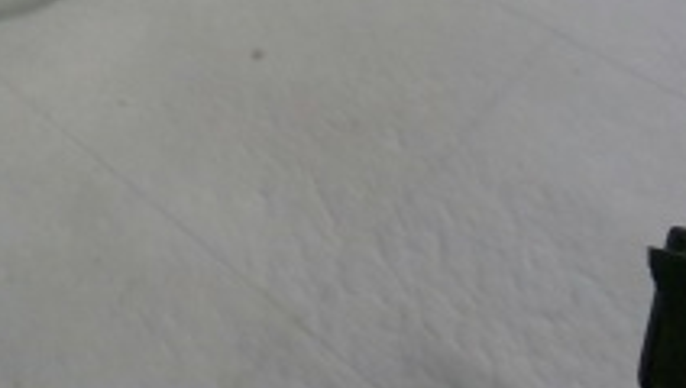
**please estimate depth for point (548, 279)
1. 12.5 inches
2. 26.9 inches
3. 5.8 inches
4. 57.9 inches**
3

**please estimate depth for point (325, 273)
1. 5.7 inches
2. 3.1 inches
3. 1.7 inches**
1

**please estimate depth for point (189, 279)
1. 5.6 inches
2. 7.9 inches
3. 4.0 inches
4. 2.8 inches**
1

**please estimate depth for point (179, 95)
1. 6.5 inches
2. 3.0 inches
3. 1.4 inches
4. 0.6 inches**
1

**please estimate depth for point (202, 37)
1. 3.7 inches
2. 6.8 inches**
2

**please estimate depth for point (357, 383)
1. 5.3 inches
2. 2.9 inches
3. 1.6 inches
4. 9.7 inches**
1

